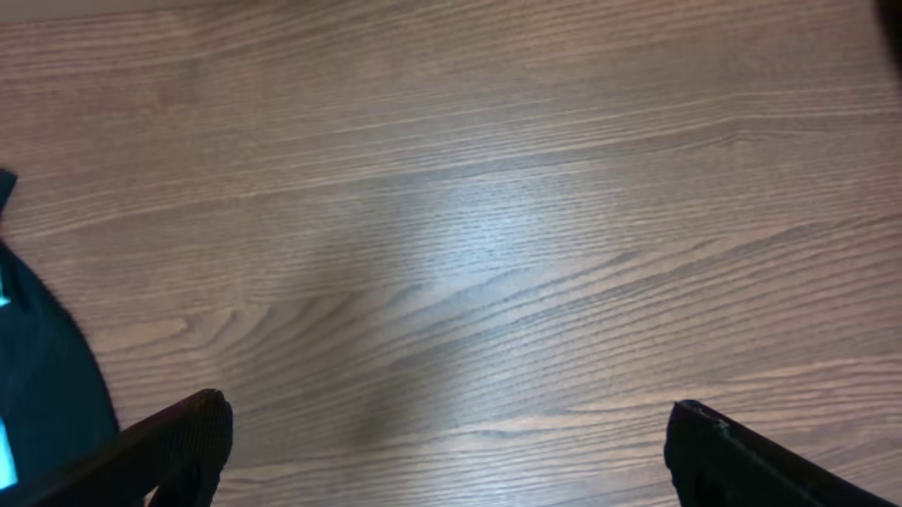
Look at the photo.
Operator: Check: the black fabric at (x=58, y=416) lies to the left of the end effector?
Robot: yes
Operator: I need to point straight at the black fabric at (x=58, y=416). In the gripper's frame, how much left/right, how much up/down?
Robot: left 11.8 inches / down 7.4 inches
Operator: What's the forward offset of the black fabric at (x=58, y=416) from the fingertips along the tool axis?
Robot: 7.2 inches
